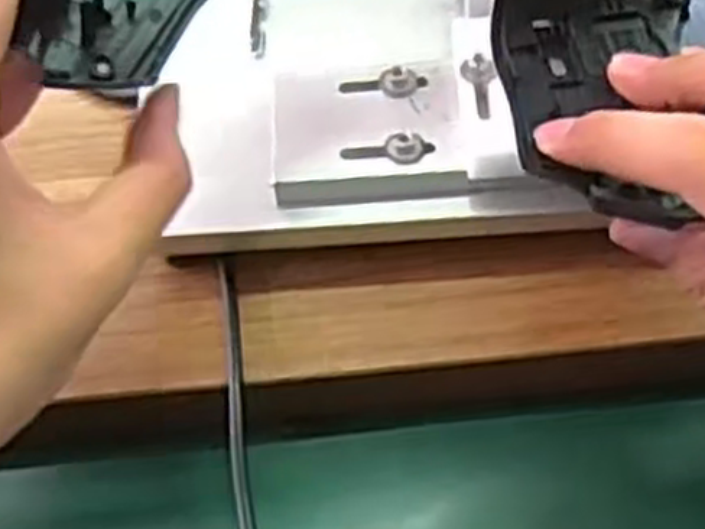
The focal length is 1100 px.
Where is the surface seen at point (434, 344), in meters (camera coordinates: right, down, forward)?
(0.025, 0.025, 0.342)

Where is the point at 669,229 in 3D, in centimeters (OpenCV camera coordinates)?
(7.9, -0.9, 28.0)

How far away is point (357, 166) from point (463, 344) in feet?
0.209

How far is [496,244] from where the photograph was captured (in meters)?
0.356

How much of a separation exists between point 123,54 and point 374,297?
0.119 metres

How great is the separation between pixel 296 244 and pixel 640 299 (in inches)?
4.44

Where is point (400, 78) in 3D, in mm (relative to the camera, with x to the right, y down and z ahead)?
(16, -61, 362)

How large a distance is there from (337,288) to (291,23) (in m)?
0.109

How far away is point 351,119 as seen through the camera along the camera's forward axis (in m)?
0.355

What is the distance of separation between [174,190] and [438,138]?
0.100 metres

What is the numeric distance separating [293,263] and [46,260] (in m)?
0.123

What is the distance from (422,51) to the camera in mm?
385

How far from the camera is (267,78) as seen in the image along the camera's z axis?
1.261 ft

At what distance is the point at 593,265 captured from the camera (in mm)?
338

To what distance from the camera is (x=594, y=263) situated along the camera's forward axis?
33.9 cm

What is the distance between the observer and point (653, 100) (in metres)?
0.293

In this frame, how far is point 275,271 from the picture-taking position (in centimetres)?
36.4

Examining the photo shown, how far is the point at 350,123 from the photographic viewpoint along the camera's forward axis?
35.4cm
